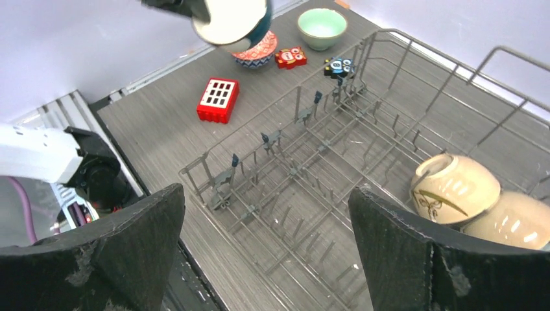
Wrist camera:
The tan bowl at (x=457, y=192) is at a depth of 378 millimetres.
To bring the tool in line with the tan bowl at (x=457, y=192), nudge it right.
